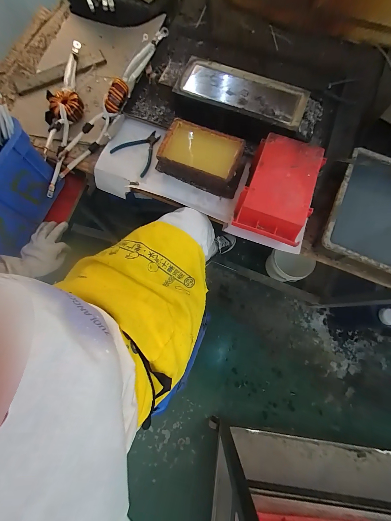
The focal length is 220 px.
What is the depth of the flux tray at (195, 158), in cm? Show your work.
Edges: (160, 144), (242, 173)
Physical span across the view ≈ 23.6 cm
Apparent span = √((242 - 160)² + (173 - 144)²) = 87 px
Depth = focal length · physical span / apparent span = 220 · 23.6 / 87 = 59.7 cm
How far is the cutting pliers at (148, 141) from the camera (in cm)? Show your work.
Edges: (109, 153), (160, 136)
Physical span across the view ≈ 15.7 cm
Apparent span = √((160 - 109)² + (153 - 136)²) = 54 px
Depth = focal length · physical span / apparent span = 220 · 15.7 / 54 = 64.0 cm
